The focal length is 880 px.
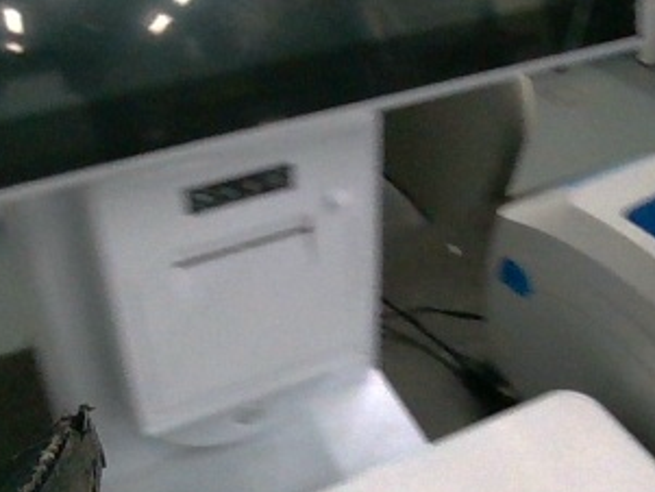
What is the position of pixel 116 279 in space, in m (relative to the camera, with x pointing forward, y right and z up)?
(0.360, -0.085, -0.013)

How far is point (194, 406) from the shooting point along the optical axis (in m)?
0.42

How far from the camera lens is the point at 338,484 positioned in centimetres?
44.7

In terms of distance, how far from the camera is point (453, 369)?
0.59 metres

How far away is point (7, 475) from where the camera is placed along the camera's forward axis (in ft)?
0.29

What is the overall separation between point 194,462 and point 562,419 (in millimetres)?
192

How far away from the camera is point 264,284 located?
0.40 metres

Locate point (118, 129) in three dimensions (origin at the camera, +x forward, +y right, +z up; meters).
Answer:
(0.300, -0.071, 0.040)

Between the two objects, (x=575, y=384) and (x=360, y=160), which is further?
(x=575, y=384)

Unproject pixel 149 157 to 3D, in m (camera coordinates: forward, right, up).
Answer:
(0.308, -0.062, 0.031)

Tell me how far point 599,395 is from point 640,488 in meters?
0.07

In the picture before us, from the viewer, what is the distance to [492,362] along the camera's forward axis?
0.57m

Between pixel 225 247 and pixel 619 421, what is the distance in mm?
239

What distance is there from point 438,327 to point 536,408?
17.0 centimetres

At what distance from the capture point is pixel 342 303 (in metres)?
0.42

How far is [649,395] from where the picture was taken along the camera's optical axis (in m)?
0.44

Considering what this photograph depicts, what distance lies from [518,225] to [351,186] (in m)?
0.16

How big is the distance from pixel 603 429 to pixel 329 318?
152mm

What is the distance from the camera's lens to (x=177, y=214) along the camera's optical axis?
1.175ft
